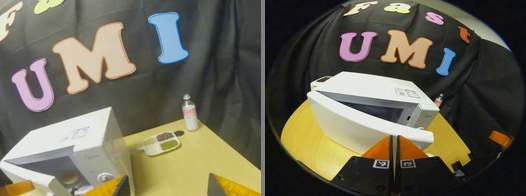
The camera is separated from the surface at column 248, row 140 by 85 cm.
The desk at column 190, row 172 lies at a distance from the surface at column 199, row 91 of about 55 cm.
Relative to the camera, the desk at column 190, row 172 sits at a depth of 46 cm.
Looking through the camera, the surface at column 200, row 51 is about 80 cm away.
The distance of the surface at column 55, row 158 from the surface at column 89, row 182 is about 13 cm.
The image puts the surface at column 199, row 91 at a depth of 85 cm.
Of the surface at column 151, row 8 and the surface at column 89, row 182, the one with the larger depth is the surface at column 151, row 8.
